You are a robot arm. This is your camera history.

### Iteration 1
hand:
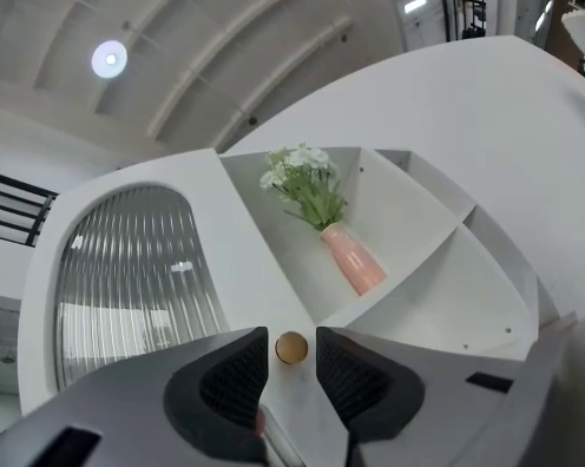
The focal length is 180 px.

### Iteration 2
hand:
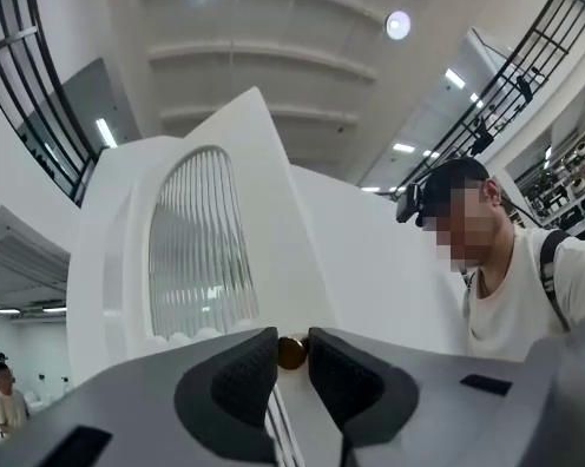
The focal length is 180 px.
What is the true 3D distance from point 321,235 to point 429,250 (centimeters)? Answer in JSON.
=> {"value_cm": 122.2}
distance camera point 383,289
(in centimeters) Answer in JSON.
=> {"value_cm": 120.1}
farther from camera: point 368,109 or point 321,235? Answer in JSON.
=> {"value": "point 368,109"}
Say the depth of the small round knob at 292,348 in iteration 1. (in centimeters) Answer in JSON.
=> {"value_cm": 10.0}
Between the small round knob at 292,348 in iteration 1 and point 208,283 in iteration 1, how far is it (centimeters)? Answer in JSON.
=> {"value_cm": 8.4}
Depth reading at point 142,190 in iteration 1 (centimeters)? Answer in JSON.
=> {"value_cm": 19.5}
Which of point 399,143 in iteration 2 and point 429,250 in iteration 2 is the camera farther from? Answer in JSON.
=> {"value": "point 399,143 in iteration 2"}
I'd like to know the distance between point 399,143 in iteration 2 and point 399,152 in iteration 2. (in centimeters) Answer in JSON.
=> {"value_cm": 42.1}
